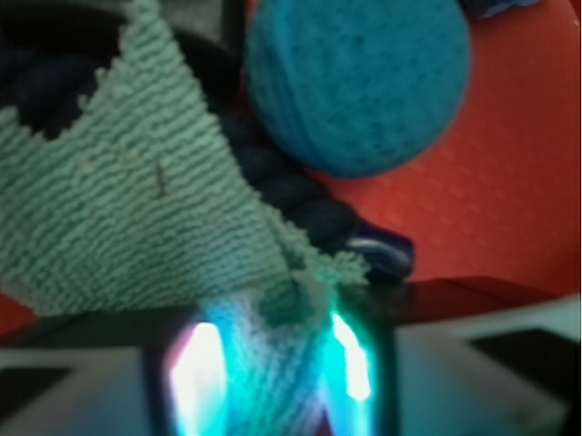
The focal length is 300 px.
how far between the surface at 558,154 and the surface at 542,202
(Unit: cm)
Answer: 2.2 centimeters.
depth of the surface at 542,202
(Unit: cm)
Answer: 10.7 centimeters.
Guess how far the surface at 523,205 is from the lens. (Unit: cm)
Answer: 10.4 centimeters.
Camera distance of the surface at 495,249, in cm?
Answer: 10.2 centimeters.
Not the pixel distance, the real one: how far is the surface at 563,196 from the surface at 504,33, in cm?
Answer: 6.8 centimeters.
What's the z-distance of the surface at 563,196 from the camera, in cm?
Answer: 11.0 centimeters.
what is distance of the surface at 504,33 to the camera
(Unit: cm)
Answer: 9.9 centimeters.
